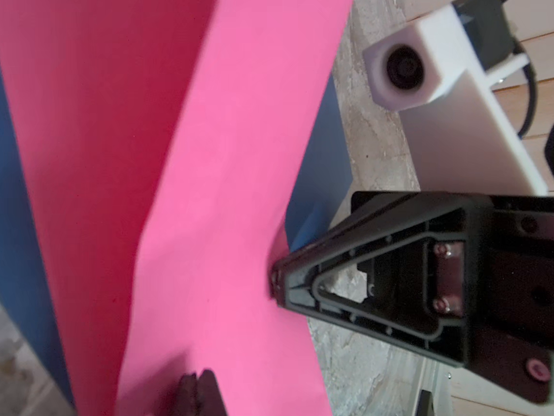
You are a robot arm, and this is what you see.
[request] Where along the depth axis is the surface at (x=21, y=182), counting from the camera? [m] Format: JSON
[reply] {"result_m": 0.055}
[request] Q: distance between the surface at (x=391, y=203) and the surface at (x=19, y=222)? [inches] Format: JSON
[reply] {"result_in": 5.9}
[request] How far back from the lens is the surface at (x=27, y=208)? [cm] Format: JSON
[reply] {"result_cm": 5.6}
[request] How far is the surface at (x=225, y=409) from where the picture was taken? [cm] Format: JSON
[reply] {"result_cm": 7.8}
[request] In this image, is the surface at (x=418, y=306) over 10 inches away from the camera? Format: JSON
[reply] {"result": false}
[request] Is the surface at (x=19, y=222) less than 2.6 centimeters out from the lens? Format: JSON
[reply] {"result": false}
